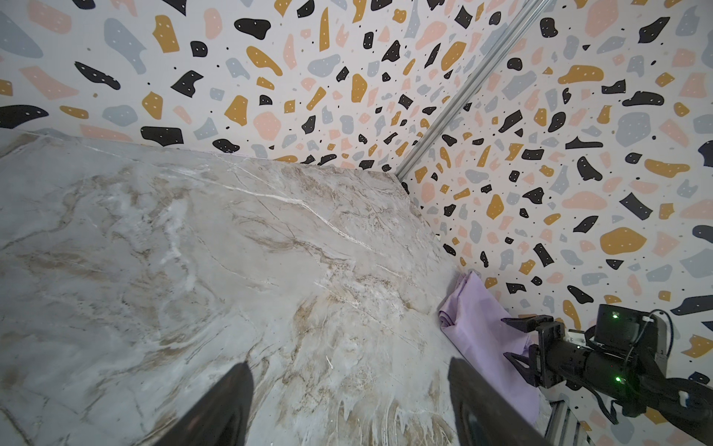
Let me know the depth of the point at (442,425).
39.5 centimeters.
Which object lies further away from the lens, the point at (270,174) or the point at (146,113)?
The point at (270,174).
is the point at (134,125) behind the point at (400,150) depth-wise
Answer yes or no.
No.
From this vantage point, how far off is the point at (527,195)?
64.1 centimeters.
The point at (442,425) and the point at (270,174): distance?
51.4 centimeters.
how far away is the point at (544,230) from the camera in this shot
62.3 centimeters.
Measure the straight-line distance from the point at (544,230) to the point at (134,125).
86.5 centimeters.
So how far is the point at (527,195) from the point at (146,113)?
81.4 centimeters.
